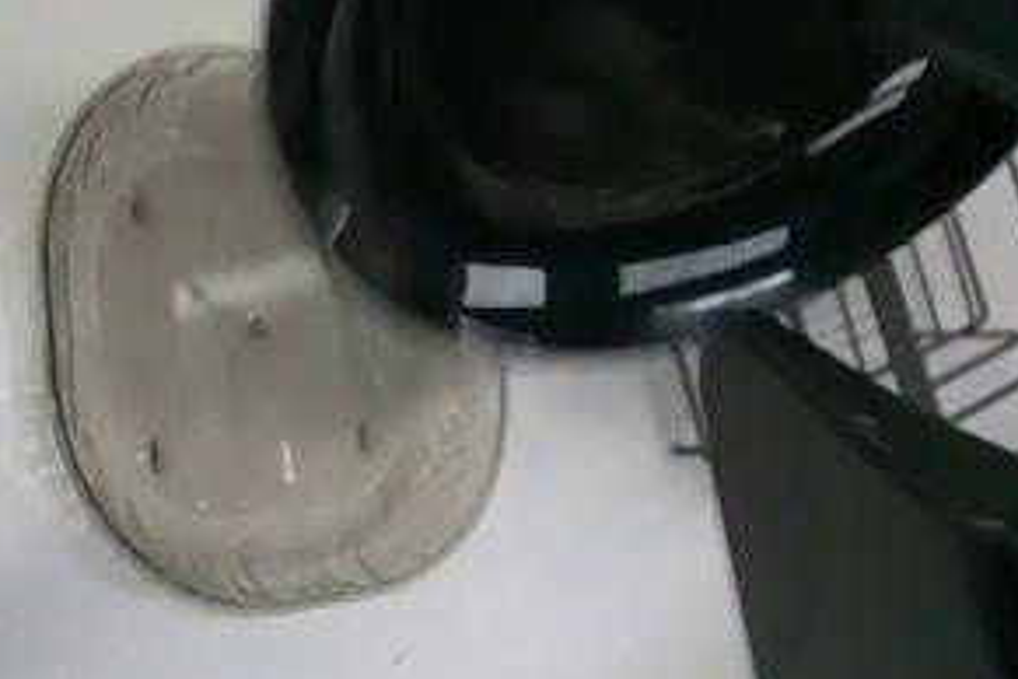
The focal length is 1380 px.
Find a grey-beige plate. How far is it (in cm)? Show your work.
Location: (232, 477)
Opposite edges: (64, 137), (410, 577)
Apparent size = √((410 - 64)² + (577 - 137)²) = 560 px
Real size ≈ 15.1 cm
Distance from the camera = focal length · real size / apparent size = 1380 · 15.1 / 560 = 37.2 cm
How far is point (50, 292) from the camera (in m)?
0.328
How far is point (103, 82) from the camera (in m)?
0.355
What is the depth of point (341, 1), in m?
0.202
